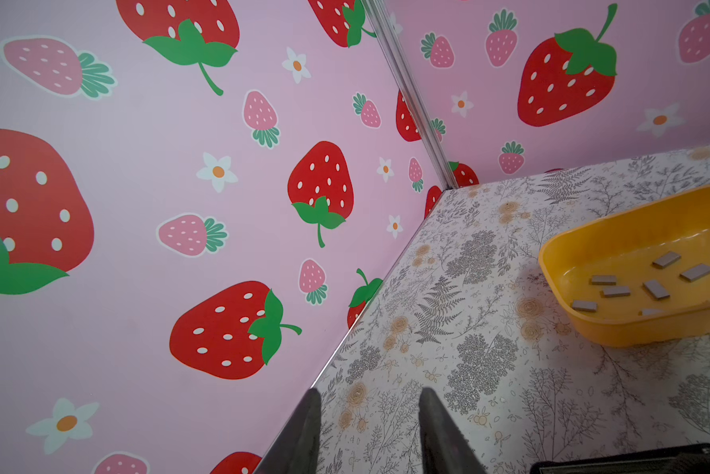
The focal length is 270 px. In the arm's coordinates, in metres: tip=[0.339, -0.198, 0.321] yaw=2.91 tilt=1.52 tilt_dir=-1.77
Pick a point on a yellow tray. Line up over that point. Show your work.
Yellow tray: pixel (621, 329)
Spot straight below the gripper: below the picture
Offset right in the picture ≈ 0.162 m
Offset up in the picture ≈ 0.153 m
Picture right, in the arm's axes = (cos(yaw), sin(yaw)) = (cos(2.91), sin(2.91)) = (-0.973, 0.230)
Picture up, in the arm's axes = (-sin(yaw), cos(yaw)) = (-0.230, -0.973)
Move = offset right * picture right + offset up * picture up = 0.162 * (-0.973, 0.230) + 0.153 * (-0.230, -0.973) = (-0.193, -0.112) m
New position = tip + move = (0.339, -0.198) + (-0.193, -0.112) = (0.146, -0.310) m
Distance to move = sqrt((-0.193)^2 + (-0.112)^2) = 0.223 m
Lined up to begin with (within 0.02 m)? 0.223 >= 0.02, so no
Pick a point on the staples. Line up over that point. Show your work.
Staples: pixel (656, 289)
Spot straight below the gripper: below the picture
Offset right in the picture ≈ 0.242 m
Offset up in the picture ≈ 0.210 m
Picture right, in the arm's axes = (cos(yaw), sin(yaw)) = (cos(2.91), sin(2.91)) = (-0.973, 0.230)
Picture up, in the arm's axes = (-sin(yaw), cos(yaw)) = (-0.230, -0.973)
Move = offset right * picture right + offset up * picture up = 0.242 * (-0.973, 0.230) + 0.210 * (-0.230, -0.973) = (-0.284, -0.149) m
New position = tip + move = (0.339, -0.198) + (-0.284, -0.149) = (0.055, -0.347) m
Distance to move = sqrt((-0.284)^2 + (-0.149)^2) = 0.321 m
Lined up to begin with (within 0.02 m)? 0.321 >= 0.02, so no
